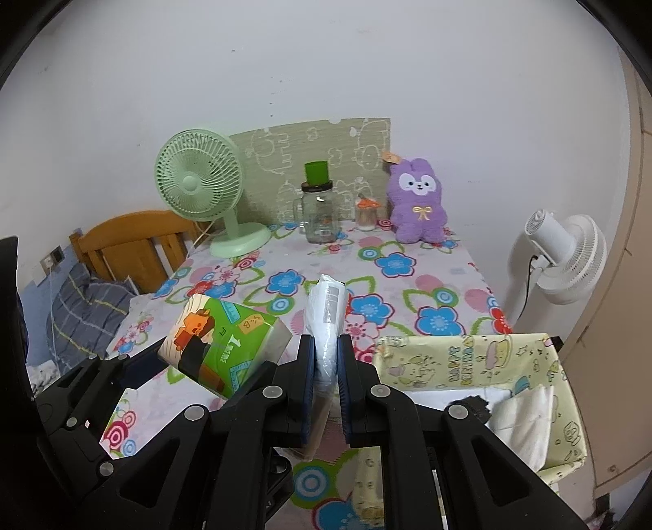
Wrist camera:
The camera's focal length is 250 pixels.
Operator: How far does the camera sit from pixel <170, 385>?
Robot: about 29.7 cm
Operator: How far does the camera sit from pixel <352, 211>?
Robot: about 67.9 cm
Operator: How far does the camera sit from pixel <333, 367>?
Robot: about 10.9 cm
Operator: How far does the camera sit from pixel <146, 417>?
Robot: about 24.8 cm
